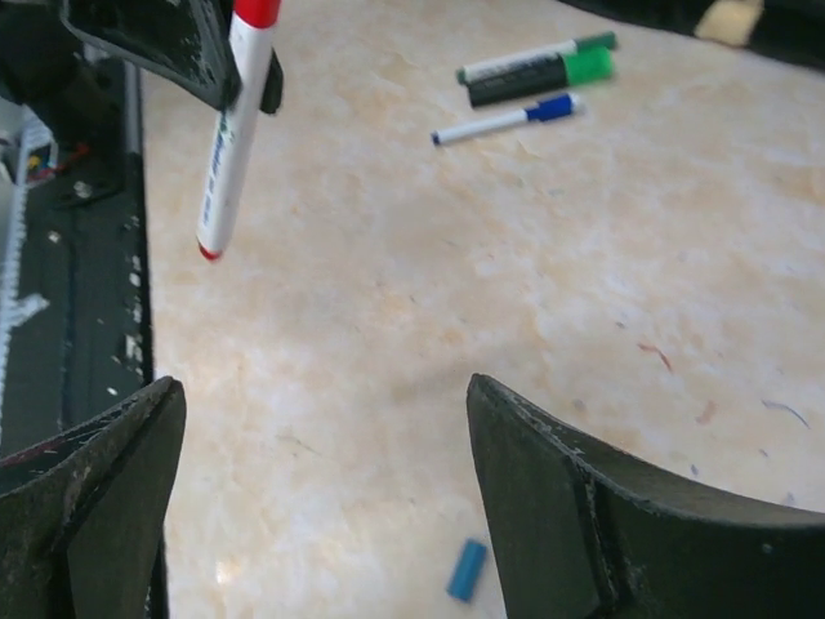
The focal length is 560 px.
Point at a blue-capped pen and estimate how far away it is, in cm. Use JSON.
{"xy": [560, 106], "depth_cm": 40.9}
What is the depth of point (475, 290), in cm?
37.0
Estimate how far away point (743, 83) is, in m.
0.392
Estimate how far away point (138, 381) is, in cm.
40.3
